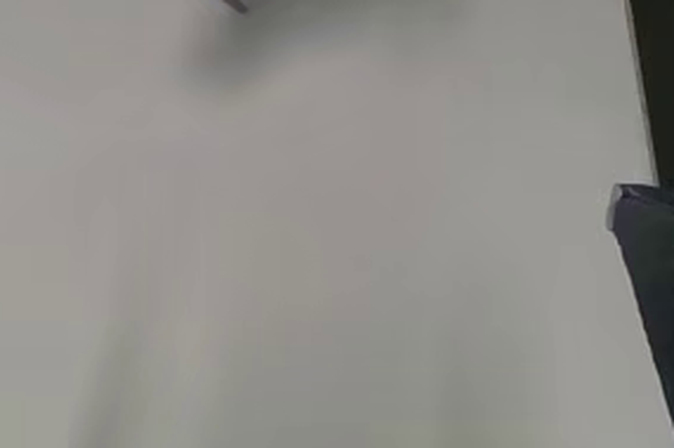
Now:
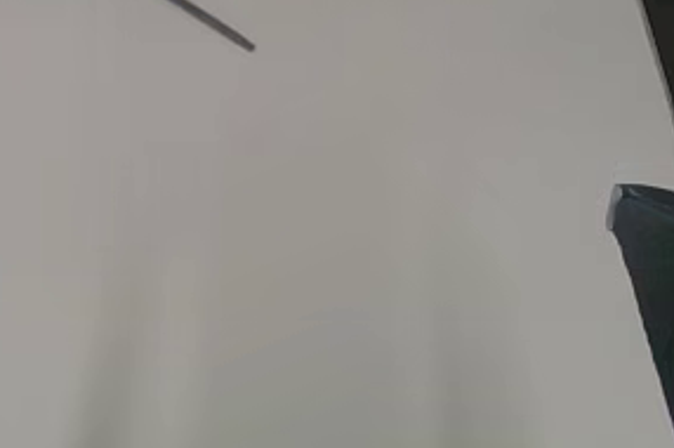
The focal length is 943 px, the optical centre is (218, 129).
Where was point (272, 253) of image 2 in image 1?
[243, 202]
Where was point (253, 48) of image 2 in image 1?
[249, 14]
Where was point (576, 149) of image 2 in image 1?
[538, 120]
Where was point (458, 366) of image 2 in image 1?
[404, 311]
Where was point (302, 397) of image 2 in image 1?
[258, 332]
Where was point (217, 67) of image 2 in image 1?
[209, 27]
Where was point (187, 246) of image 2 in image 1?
[165, 191]
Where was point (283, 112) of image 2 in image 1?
[267, 72]
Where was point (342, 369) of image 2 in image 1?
[297, 308]
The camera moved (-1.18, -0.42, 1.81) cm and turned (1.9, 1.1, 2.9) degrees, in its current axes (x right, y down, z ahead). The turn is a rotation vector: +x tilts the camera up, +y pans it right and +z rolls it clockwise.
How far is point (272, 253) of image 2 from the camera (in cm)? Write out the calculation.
Match in image 1: (243, 202)
Lens distortion: small
With the camera's turn undone = (243, 202) rotated by (-1.9, -1.1, -2.9) degrees = (229, 233)
Disparity in x = 229 - 272 = -43 px
Pixels from centre = 229 - 218 = 11 px
Depth = (focal length * move right - pixels from centre * move ahead) / disparity = (943 * (-1.18) - 11 * 1.81) / (-43) = (-1112.74 - 19.91) / (-43) = -1132.65 / (-43) = 26.3 cm
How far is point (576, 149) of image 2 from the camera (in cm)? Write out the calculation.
Match in image 1: (538, 120)
Lens distortion: small
With the camera's turn undone = (538, 120) rotated by (-1.9, -1.1, -2.9) degrees = (518, 136)
Disparity in x = 518 - 576 = -58 px
Pixels from centre = 518 - 218 = 300 px
Depth = (focal length * move right - pixels from centre * move ahead) / disparity = (943 * (-1.18) - 300 * 1.81) / (-58) = (-1112.74 - 543) / (-58) = -1655.74 / (-58) = 28.5 cm
